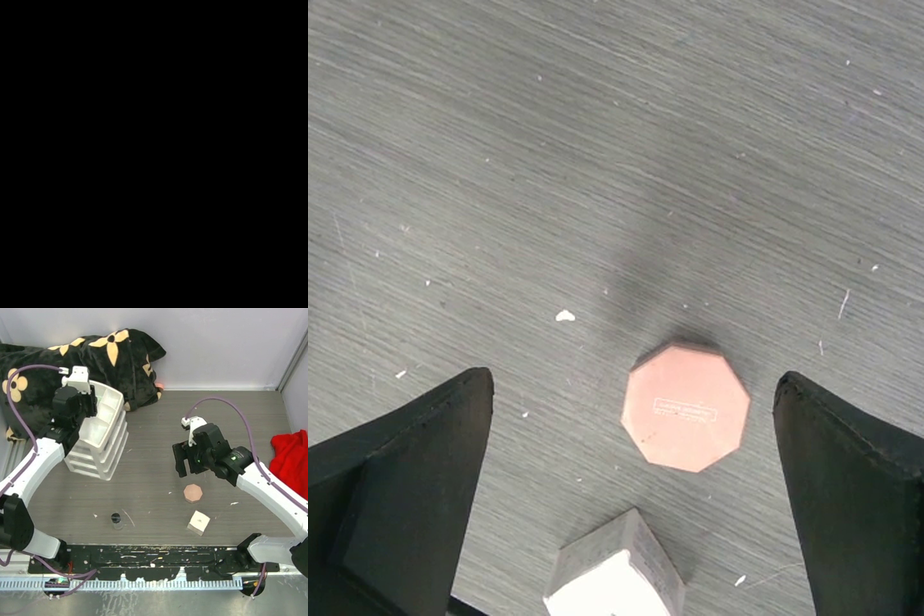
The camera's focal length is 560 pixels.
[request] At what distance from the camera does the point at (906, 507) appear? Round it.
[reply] 3 in.
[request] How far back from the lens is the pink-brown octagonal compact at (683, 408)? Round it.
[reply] 11 in.
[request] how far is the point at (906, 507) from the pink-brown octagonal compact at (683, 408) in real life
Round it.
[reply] 8 in.
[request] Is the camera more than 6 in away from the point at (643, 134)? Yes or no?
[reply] Yes.
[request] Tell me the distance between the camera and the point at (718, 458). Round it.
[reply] 11 in.
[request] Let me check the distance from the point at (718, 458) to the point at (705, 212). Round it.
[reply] 5 in.
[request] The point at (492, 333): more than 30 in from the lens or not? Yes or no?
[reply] No.
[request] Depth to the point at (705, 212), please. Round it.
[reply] 12 in.
